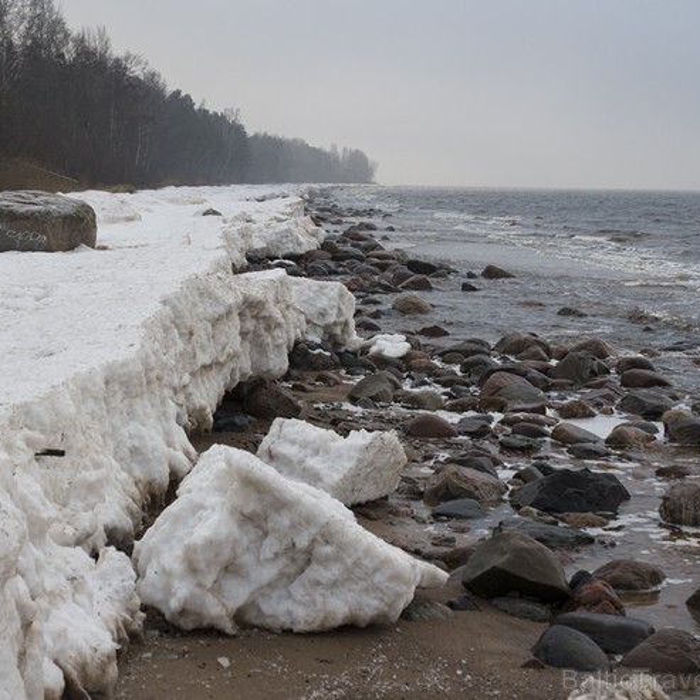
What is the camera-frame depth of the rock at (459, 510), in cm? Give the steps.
Edges: (432, 509), (486, 509)
Actual size across the view ≈ 35.9 cm
Size in the image = 486 − 432 = 54 px
Focal length ≈ 940 px
Depth = focal length × actual size ÷ size in the image = 940 × 35.9 ÷ 54 = 624.9 cm
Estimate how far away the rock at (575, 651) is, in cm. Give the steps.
Edges: (533, 645), (609, 666)
Actual size across the view ≈ 35.3 cm
Size in the image = √((609 − 533)² + (666 − 645)²) = 79 px
Depth = focal length × actual size ÷ size in the image = 940 × 35.3 ÷ 79 = 420.0 cm
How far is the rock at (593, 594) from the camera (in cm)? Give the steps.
Edges: (568, 602), (625, 608)
Actual size across the view ≈ 28.5 cm
Size in the image = √((625 − 568)² + (608 − 602)²) = 57 px
Depth = focal length × actual size ÷ size in the image = 940 × 28.5 ÷ 57 = 470.0 cm
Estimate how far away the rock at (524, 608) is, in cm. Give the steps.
Edges: (490, 600), (552, 616)
Actual size across the view ≈ 32.3 cm
Size in the image = √((552 − 490)² + (616 − 600)²) = 64 px
Depth = focal length × actual size ÷ size in the image = 940 × 32.3 ÷ 64 = 474.4 cm
